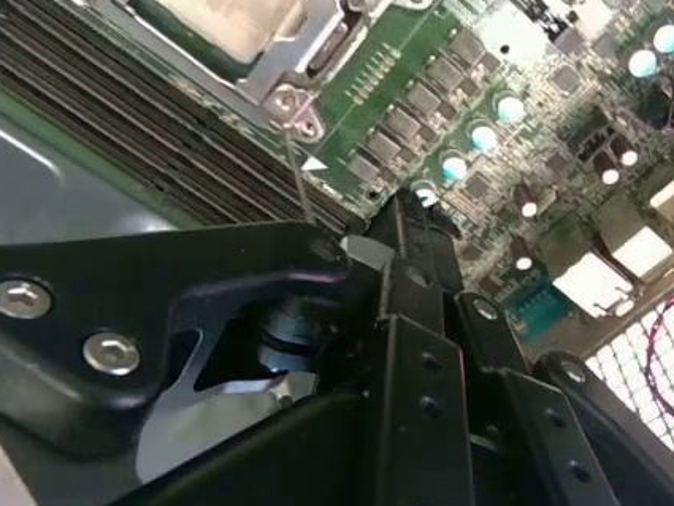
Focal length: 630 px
depth from camera for the cpu cover at [327, 29]
(in meters) Return JSON.
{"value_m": 0.191}
Please tell me the depth of pixel [278, 64] as seen from the camera. (in meters) Return JSON.
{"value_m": 0.197}
Where along the depth axis is pixel [658, 373], counting from the camera in meters? Return JSON.
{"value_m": 0.180}
How far into the scene is pixel [303, 268], counting from the camera in meters? Return JSON.
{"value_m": 0.104}
As seen in the photo, which lies farther from the camera: pixel [10, 253] or pixel [587, 403]? Return JSON.
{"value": "pixel [587, 403]"}
dist the cpu cover at [327, 29] to pixel [10, 253] in meters? Return JSON.
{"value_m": 0.137}
how far apart pixel [278, 64] and pixel [587, 403]
(in meters) Return JSON.
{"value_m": 0.139}
how far pixel [114, 391] from pixel [658, 373]
(in meters) Return JSON.
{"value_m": 0.165}
